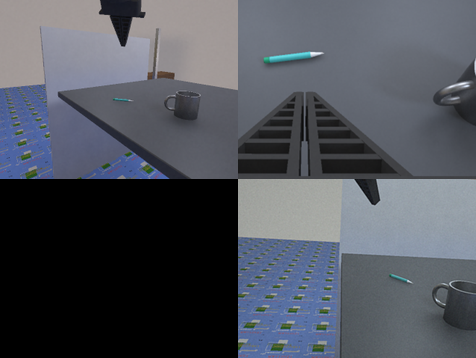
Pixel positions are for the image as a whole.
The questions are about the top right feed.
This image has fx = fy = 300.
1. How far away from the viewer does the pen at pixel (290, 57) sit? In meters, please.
0.423 m.
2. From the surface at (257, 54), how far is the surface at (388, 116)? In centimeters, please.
20.8 cm.
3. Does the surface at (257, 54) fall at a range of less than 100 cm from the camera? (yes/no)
Yes.
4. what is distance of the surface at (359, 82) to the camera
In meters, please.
0.421 m.
